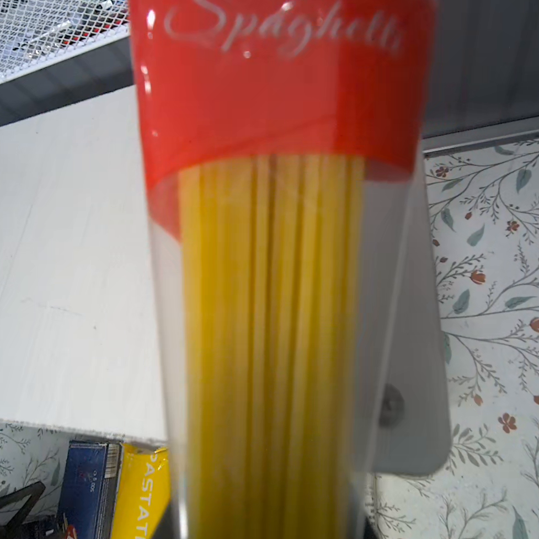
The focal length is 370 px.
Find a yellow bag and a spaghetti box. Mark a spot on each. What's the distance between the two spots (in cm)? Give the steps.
Yellow bag: at (143, 491), depth ≈ 47.9 cm
Spaghetti box: at (92, 465), depth ≈ 51.2 cm
Offset across the image ≈ 8.3 cm
Depth offset = 51.2 − 47.9 = 3.3 cm
Total distance = √(offset across the image² + depth offset²) = √(8.3² + 3.3²) = 8.9 cm
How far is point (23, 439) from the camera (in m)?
0.617
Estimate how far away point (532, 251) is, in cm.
43.5
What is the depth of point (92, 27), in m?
0.282
